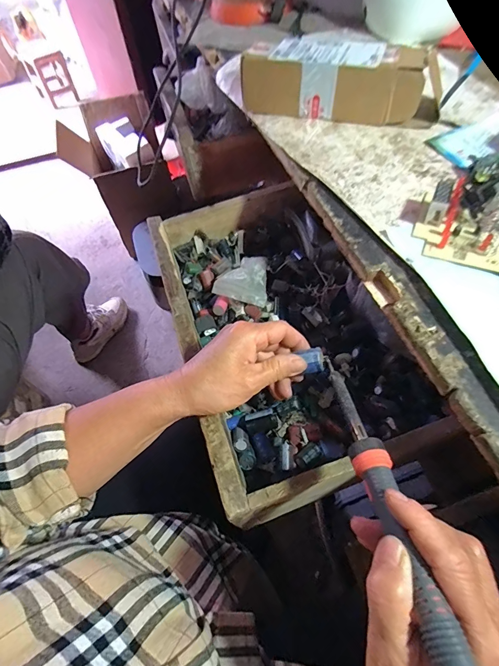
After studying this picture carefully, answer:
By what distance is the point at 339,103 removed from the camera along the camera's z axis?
0.428 metres

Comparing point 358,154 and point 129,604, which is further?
point 358,154

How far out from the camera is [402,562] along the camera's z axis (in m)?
0.192

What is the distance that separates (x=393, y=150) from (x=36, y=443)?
0.457m

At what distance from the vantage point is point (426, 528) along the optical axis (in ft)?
0.642

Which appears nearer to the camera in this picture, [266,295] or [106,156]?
[266,295]

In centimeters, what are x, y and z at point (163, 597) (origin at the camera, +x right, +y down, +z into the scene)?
(-6.9, 21.0, 28.3)

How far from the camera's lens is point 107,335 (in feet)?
4.083

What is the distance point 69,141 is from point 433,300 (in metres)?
1.403

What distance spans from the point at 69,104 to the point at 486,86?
8.473ft

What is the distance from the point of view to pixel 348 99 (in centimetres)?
42.2

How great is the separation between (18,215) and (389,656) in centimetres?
235.7

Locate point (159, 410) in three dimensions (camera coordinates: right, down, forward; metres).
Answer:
(-0.075, 0.065, 0.297)

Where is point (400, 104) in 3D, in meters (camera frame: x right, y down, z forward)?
(0.174, -0.262, 0.408)

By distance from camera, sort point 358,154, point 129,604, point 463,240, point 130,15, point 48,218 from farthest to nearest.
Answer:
point 48,218 > point 130,15 > point 358,154 > point 463,240 > point 129,604

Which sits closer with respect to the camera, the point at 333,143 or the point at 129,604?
the point at 129,604

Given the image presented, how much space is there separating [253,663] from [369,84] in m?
0.602

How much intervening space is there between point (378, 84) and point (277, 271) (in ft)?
0.779

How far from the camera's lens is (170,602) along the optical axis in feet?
0.932

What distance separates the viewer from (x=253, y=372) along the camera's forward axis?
30.5cm

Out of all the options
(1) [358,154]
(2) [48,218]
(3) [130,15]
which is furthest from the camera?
(2) [48,218]

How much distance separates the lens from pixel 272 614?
1.633 ft

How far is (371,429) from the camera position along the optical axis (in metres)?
0.379
